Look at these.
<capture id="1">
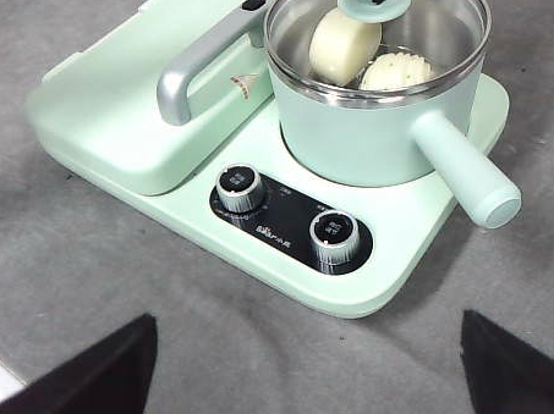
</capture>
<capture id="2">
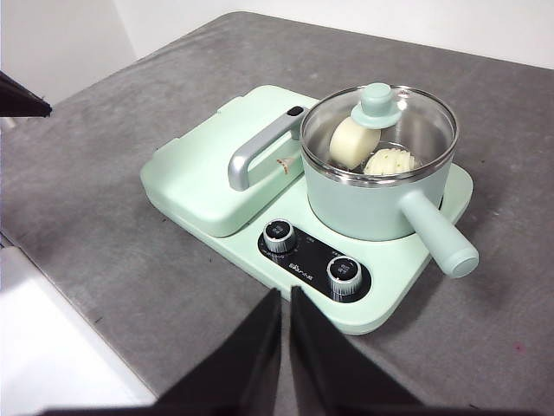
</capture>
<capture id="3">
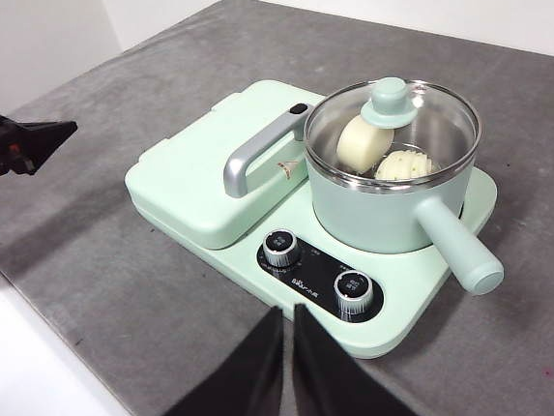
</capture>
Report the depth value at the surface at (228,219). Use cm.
43.1 cm
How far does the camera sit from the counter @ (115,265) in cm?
52.4 cm
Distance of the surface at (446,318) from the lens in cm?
41.3 cm
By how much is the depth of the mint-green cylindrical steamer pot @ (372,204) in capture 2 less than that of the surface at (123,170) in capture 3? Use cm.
28.8 cm
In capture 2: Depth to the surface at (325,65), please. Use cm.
80.0 cm
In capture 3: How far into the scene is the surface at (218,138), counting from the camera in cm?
51.8 cm
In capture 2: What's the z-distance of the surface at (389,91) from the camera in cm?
36.8 cm
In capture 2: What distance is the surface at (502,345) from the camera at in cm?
37.4 cm
